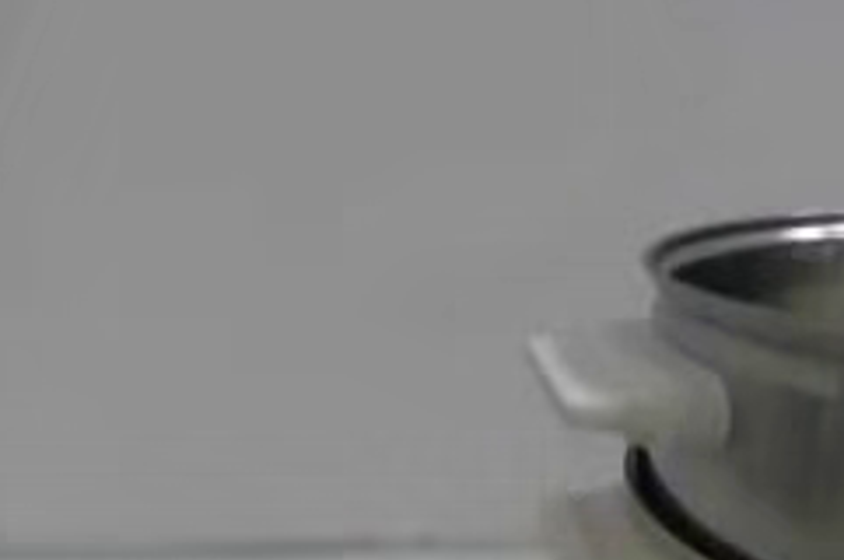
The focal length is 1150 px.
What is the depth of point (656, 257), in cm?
39.2
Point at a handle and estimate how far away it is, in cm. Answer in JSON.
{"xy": [628, 386], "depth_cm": 32.0}
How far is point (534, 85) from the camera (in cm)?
62.6
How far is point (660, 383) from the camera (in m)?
0.319
